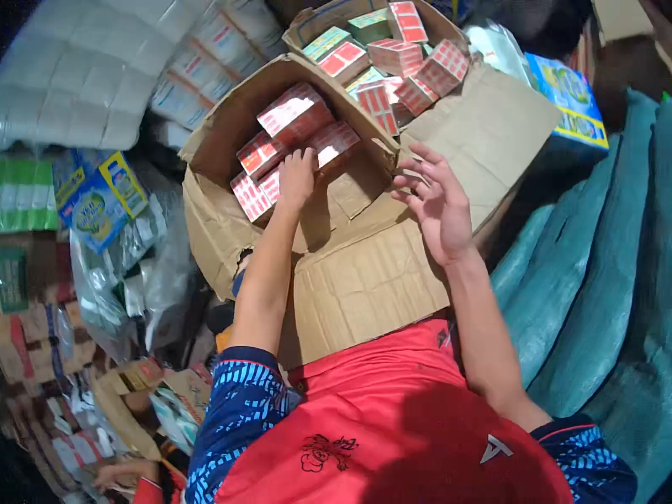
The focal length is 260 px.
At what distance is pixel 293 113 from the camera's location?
467 millimetres

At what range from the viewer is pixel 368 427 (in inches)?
9.20

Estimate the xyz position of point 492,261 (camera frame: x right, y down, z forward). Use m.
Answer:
(0.466, 0.029, 0.670)

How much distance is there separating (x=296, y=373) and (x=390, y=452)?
9.16 inches

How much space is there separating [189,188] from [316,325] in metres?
0.408

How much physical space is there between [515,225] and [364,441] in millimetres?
726

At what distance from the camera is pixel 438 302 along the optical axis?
0.344 m

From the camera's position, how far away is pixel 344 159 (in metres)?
0.608

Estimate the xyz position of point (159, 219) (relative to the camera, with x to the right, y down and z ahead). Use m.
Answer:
(-0.567, -0.103, 0.683)

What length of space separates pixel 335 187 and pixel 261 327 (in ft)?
1.460

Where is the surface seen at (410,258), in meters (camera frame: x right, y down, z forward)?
(0.109, 0.010, 0.369)

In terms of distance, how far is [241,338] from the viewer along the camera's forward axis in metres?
0.298

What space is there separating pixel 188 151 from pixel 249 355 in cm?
44.1

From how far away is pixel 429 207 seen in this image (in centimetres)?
32.8

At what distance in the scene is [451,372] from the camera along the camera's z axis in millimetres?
320

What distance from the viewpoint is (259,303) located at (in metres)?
0.309

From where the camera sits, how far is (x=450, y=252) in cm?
27.8

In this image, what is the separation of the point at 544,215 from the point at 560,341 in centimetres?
43.4
